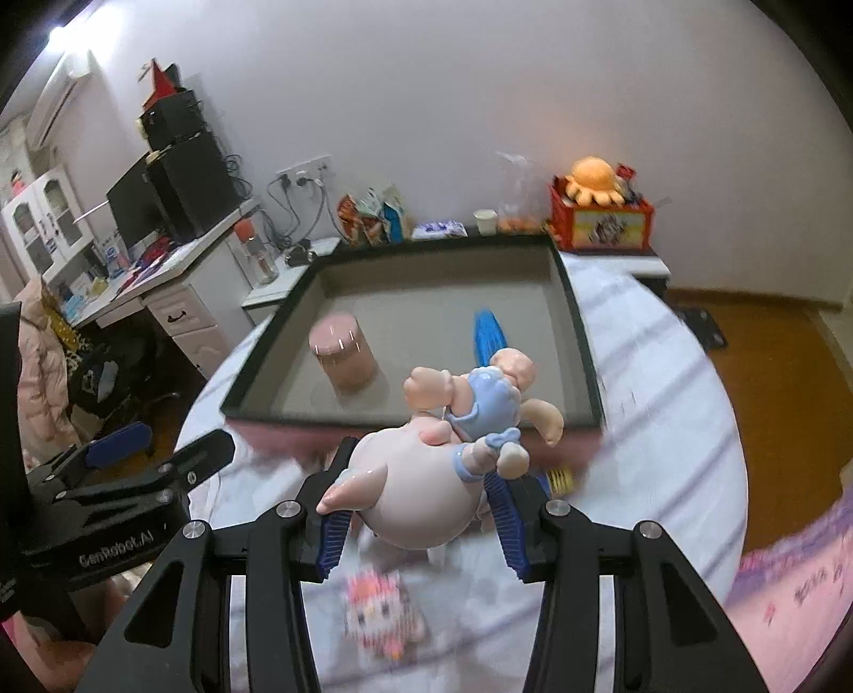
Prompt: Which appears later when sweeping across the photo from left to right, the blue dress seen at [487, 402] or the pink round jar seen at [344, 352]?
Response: The blue dress.

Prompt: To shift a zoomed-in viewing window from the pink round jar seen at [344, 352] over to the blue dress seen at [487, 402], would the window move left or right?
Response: Right.

